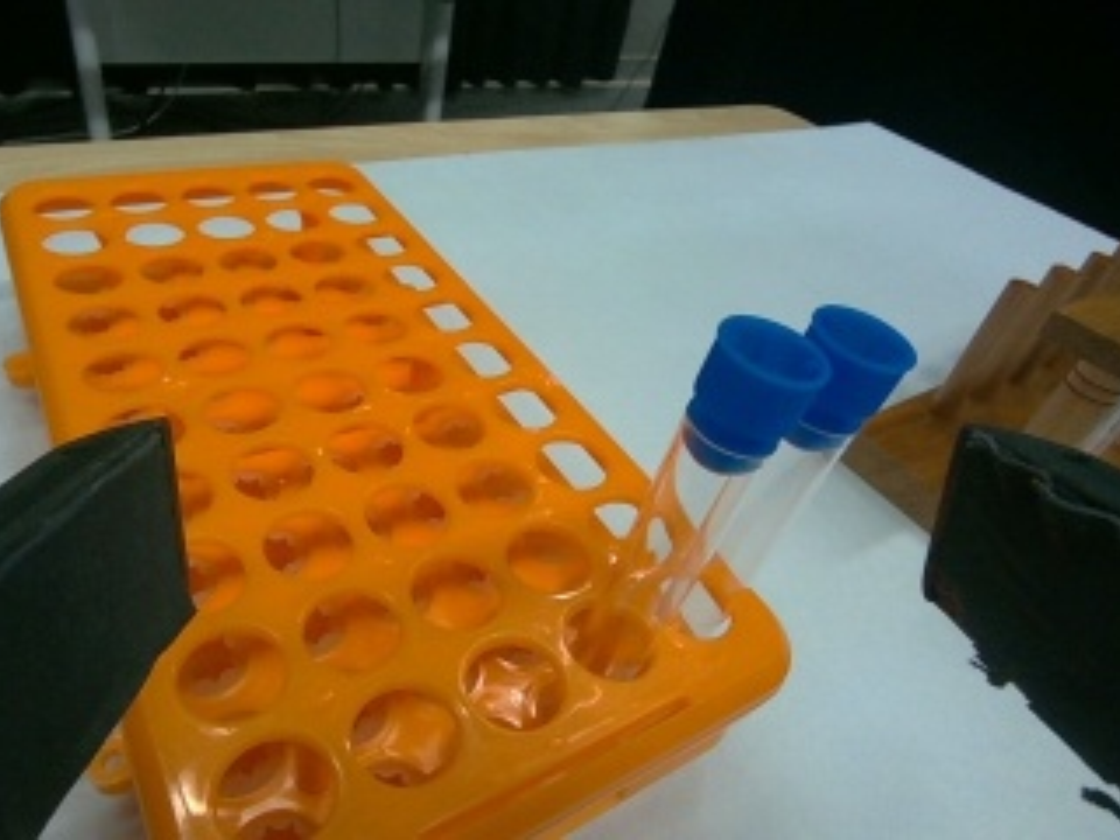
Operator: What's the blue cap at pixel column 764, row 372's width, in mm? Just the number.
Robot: 15
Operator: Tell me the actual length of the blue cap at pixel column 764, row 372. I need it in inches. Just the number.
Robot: 0.9
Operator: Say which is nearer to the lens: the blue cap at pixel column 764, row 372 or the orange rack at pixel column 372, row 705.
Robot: blue cap
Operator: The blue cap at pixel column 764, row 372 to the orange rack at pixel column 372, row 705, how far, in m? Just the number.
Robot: 0.088
